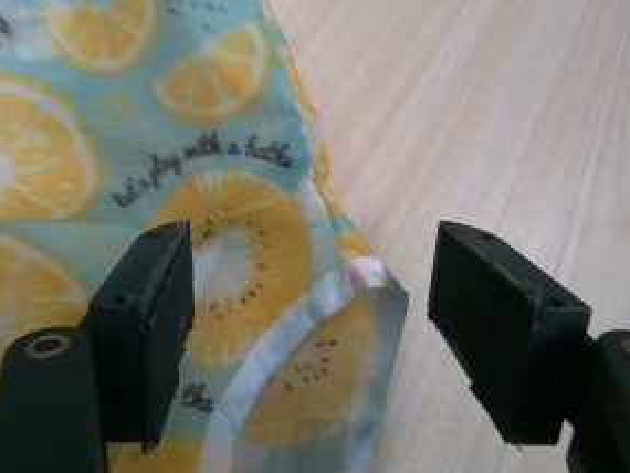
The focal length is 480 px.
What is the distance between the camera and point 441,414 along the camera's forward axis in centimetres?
12.5

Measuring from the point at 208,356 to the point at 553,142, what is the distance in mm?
133

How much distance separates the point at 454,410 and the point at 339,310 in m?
0.049

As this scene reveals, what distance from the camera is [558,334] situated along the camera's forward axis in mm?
71

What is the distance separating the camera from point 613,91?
0.179 m

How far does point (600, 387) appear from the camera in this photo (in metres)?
0.065

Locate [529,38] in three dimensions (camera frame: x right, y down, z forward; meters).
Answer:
(0.079, -0.073, 0.183)

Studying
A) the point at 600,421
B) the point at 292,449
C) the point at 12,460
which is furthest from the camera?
the point at 292,449

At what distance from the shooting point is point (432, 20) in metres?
0.177

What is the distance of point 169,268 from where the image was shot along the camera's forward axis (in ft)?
0.264

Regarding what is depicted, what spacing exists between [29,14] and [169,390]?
11.3cm

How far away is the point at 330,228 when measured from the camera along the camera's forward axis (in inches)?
4.32

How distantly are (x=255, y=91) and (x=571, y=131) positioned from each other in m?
0.112

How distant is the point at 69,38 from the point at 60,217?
0.179 feet

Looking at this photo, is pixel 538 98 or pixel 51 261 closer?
pixel 51 261

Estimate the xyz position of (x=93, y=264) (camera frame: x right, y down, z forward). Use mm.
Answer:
(-49, 6, 102)

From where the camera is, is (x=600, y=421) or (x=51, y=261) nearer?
(x=600, y=421)

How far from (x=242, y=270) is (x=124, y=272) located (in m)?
0.036

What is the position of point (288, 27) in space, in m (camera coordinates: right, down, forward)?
(-0.009, -0.073, 0.164)

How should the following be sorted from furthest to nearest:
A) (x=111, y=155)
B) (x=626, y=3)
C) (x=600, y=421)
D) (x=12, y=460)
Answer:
1. (x=626, y=3)
2. (x=111, y=155)
3. (x=600, y=421)
4. (x=12, y=460)

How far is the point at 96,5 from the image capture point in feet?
0.415

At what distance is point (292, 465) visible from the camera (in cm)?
9.4
